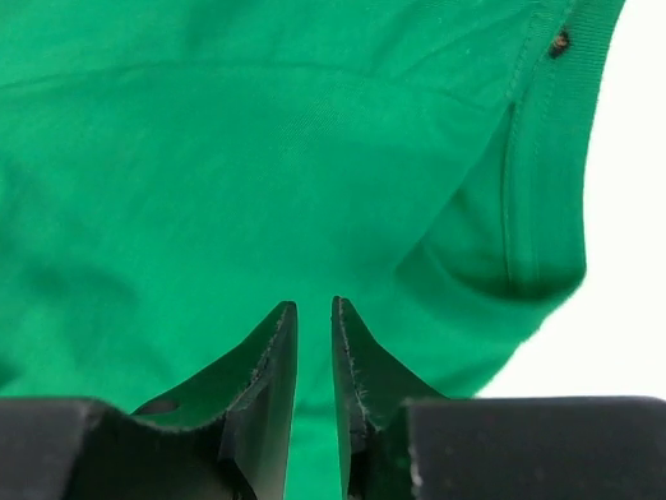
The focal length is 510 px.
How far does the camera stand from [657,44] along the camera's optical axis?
0.473 ft

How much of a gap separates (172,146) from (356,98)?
62 millimetres

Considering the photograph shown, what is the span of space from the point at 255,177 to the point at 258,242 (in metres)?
0.02

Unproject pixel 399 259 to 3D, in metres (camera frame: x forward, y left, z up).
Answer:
(0.170, -0.023, -0.003)

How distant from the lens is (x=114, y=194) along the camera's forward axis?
17.3 cm

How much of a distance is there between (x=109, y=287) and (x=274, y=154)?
85 mm

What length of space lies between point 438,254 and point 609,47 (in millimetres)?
78

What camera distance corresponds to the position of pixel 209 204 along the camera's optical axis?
0.560ft

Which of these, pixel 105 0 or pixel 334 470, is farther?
pixel 334 470

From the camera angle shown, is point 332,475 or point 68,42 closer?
point 68,42

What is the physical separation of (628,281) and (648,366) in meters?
0.04

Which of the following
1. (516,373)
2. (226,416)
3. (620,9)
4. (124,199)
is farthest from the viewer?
(516,373)

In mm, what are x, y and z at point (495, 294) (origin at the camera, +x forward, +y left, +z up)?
(169, -54, -15)

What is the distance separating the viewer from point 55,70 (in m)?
0.16

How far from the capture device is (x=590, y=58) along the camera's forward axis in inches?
5.58

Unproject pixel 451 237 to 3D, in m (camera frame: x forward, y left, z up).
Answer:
(0.168, -0.039, 0.004)

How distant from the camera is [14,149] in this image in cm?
16.9

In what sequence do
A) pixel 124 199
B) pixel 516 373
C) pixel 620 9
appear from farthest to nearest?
pixel 516 373, pixel 124 199, pixel 620 9

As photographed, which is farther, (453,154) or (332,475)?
(332,475)

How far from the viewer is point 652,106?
15.2cm

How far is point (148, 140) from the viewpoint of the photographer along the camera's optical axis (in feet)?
0.54

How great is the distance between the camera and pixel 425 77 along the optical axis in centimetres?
14.6

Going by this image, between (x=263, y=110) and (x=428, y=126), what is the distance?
0.167 ft
